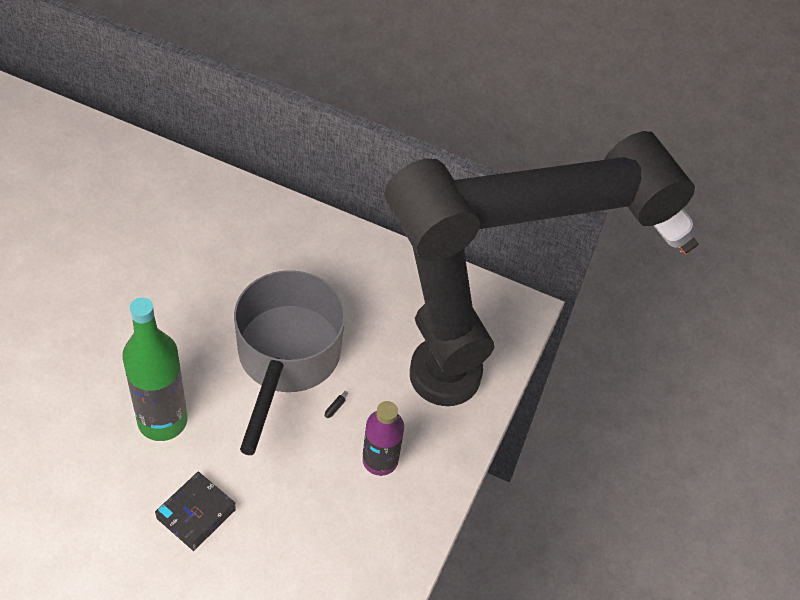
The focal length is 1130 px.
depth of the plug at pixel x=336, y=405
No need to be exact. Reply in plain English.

The camera is separated from the plug at pixel x=336, y=405 by 1.7 metres.

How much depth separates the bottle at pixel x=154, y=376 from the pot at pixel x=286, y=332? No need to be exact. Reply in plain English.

Along the optical axis, the pot at pixel x=286, y=332 is offset behind the bottle at pixel x=154, y=376 by 0.3 metres.

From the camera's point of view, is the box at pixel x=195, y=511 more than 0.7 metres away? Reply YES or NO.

YES

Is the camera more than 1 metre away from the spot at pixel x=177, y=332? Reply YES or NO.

YES

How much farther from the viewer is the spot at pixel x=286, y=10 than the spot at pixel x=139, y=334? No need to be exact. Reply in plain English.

How much farther the spot at pixel x=286, y=10 is than the spot at pixel x=139, y=334 from the camera: 2.0 metres.

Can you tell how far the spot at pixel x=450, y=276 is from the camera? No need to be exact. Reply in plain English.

Along the camera's viewing axis, the spot at pixel x=450, y=276 is 1.5 metres out.

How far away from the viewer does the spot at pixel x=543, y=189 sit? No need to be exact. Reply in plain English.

The spot at pixel x=543, y=189 is at a depth of 1.4 metres.

